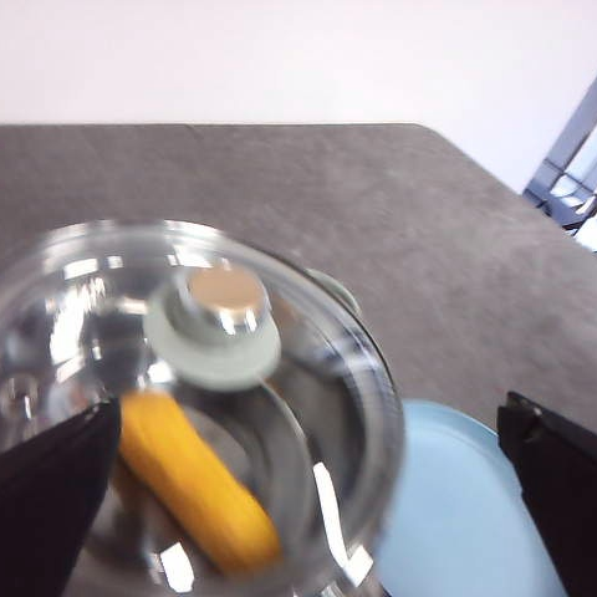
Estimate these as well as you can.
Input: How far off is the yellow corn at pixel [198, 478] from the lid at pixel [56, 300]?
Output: 13.1 cm.
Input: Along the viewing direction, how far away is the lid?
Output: 32.7 cm.
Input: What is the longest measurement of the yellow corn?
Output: 12.5 cm.
